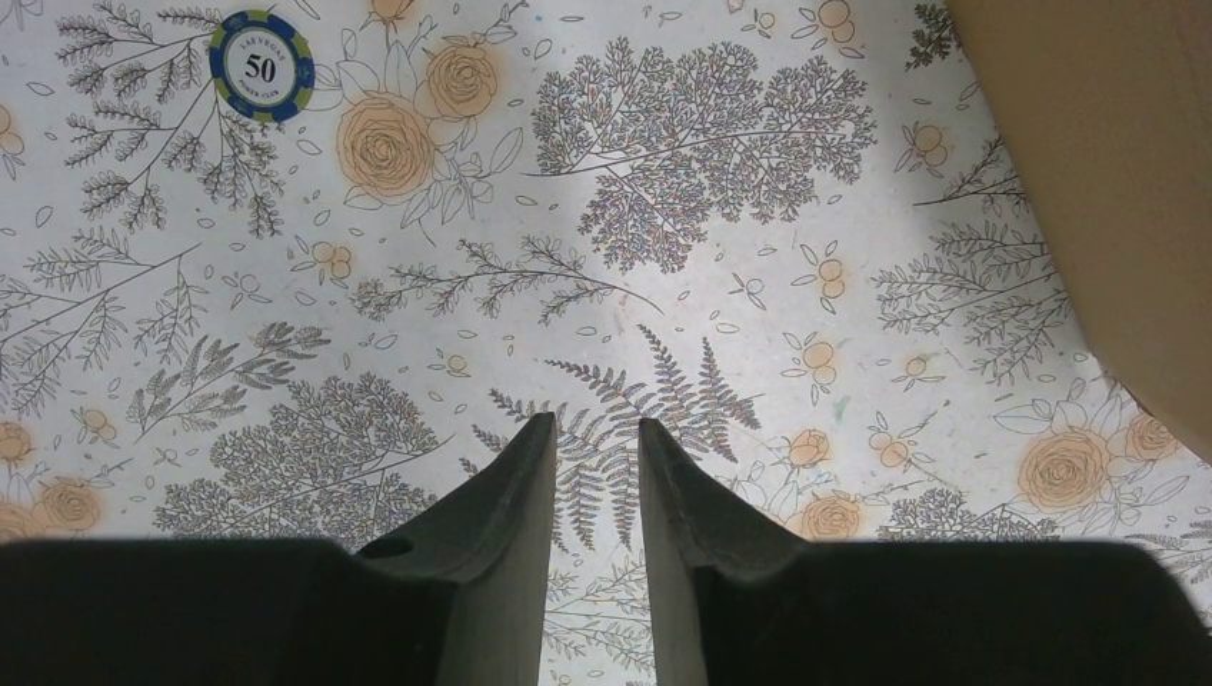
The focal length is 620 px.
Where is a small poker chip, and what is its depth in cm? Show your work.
Location: (263, 67)
Edge pixels: (210, 66), (313, 66)
Span in pixels = 313 - 210 = 103 px
Physical span ≈ 4.0 cm
Depth = focal length · physical span / span in pixels = 620 · 4.0 / 103 = 24.1 cm
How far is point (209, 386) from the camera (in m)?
0.277
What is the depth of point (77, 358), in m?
0.275
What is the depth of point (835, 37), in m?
0.228
